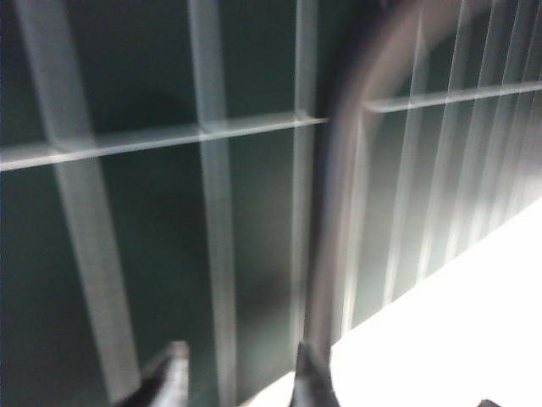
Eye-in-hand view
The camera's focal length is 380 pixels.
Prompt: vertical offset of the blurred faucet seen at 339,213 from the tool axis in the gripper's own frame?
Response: 22 mm down

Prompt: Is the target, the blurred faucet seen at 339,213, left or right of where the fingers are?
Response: Right

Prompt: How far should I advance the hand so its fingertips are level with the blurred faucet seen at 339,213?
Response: 110 mm

